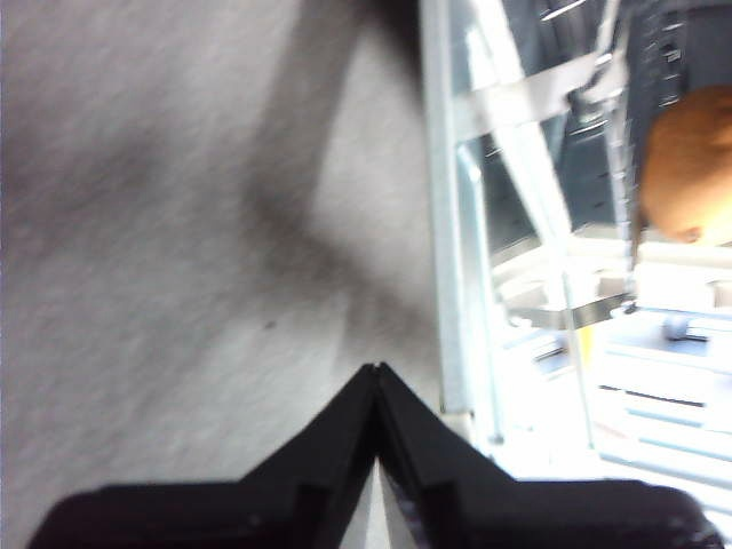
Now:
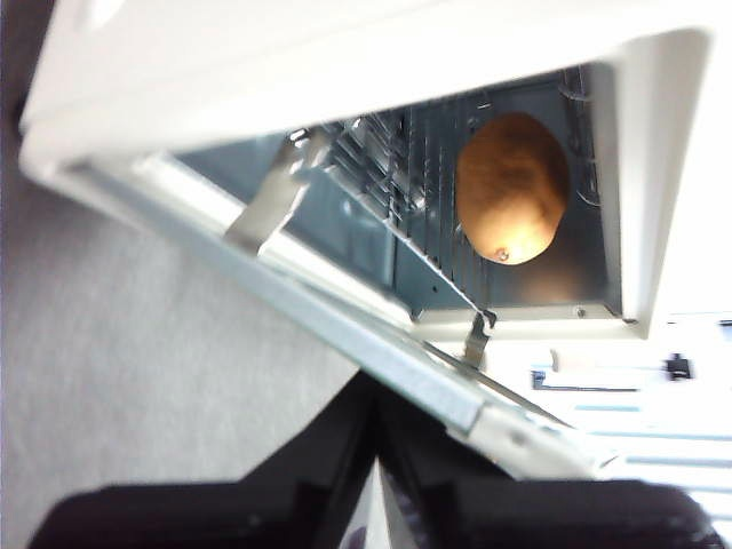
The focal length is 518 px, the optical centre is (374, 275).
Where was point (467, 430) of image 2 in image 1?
moved
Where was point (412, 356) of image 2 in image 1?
moved
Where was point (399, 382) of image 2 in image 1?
moved
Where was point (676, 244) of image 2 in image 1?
out of view
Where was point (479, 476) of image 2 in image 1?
on the gripper
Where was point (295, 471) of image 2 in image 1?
on the gripper
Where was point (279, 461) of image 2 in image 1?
on the gripper
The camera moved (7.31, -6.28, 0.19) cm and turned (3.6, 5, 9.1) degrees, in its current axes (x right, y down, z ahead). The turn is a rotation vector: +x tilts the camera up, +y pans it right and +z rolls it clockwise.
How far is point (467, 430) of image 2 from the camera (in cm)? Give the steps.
In image 1: it moved, so can't triangulate
Depth ≈ 8.4 cm
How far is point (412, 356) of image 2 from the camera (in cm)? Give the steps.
In image 1: it moved, so can't triangulate
Depth ≈ 9.2 cm
